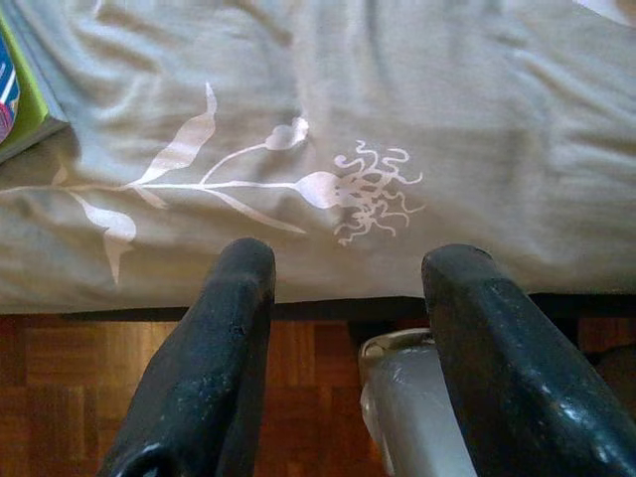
Point [170, 263] is at a depth of 241 millimetres.
The photo places point [120, 68] at a depth of 229 millimetres.
Along the camera's viewing axis, point [8, 305] is 273 millimetres out.
